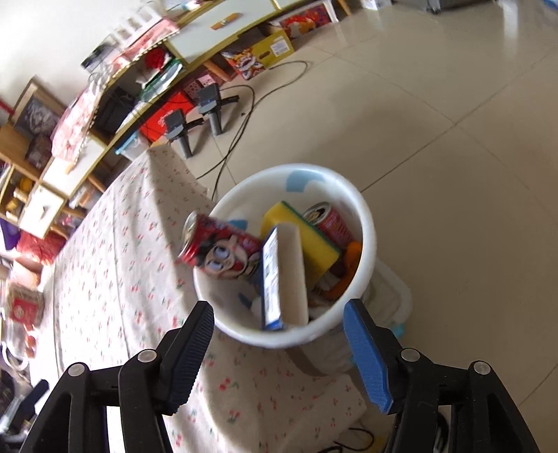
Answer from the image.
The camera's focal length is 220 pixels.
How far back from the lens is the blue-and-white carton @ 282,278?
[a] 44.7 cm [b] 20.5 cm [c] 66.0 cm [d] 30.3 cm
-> b
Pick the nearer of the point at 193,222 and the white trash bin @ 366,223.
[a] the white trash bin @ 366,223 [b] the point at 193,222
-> a
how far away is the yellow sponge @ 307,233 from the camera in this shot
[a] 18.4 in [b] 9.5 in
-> b
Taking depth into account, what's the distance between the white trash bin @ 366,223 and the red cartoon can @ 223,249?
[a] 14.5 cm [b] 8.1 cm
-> a
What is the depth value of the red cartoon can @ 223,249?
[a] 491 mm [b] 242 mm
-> b
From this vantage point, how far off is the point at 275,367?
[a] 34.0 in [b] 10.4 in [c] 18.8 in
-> b
